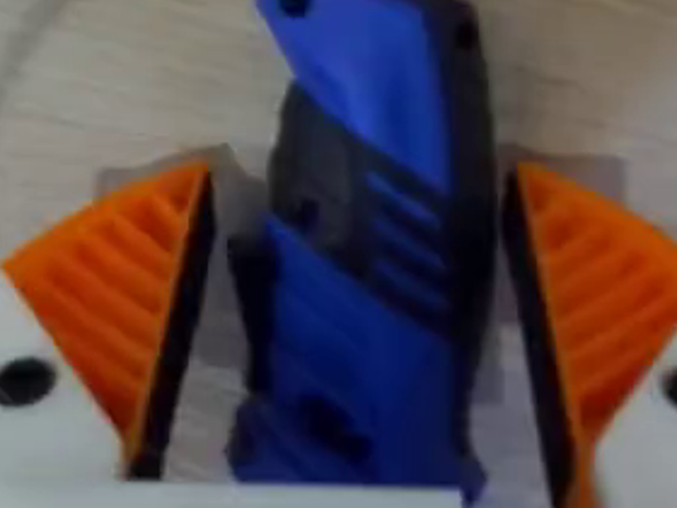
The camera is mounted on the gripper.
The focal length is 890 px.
In this photo, of pixel (315, 44) and pixel (146, 122), the more distant one is pixel (146, 122).
The range from the camera to pixel (168, 73) is 204 mm.
The depth of pixel (417, 56) is 181 mm.
The estimated distance from pixel (168, 73) to pixel (417, 56) is 61 mm.
As the crow flies, pixel (269, 127) to pixel (448, 468) is 87 mm.
Pixel (3, 136) sits 210 mm from the camera.
